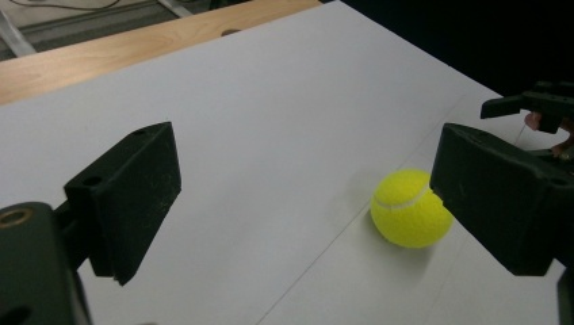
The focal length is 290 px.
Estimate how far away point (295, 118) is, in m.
0.342
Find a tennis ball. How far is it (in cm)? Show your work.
Location: (409, 213)
Edges: (388, 175), (427, 245)
Apparent size = √((427 − 388)² + (245 − 175)²) = 80 px
True size ≈ 6.3 cm
Distance = focal length × true size ÷ apparent size = 290 × 6.3 ÷ 80 = 22.8 cm
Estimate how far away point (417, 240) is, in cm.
23.1
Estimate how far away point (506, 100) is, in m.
0.353
